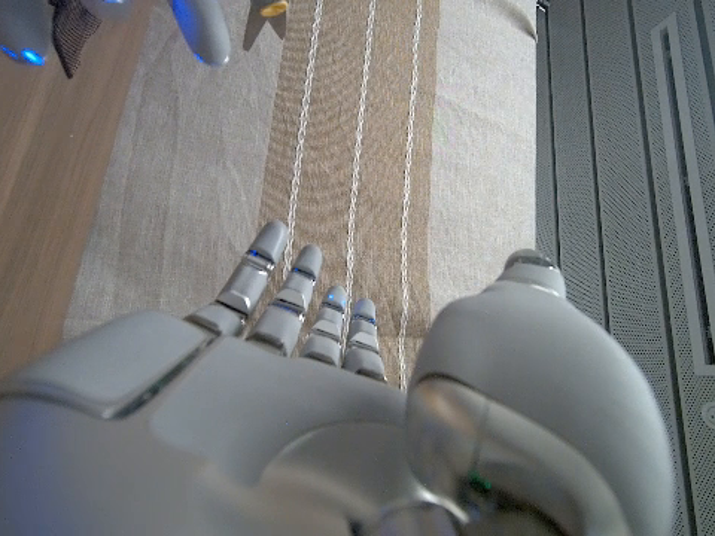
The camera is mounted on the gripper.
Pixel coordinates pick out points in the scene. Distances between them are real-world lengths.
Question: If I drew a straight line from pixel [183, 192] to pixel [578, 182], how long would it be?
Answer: 61.7 inches

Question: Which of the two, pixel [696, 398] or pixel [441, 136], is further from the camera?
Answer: pixel [696, 398]

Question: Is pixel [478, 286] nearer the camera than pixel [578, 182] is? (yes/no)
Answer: yes

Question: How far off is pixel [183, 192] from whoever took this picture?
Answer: 21.1 inches

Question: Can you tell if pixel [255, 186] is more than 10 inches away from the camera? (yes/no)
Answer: yes

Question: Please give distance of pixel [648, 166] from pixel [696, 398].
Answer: 29.5 inches

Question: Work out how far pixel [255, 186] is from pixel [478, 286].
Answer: 18.3 inches

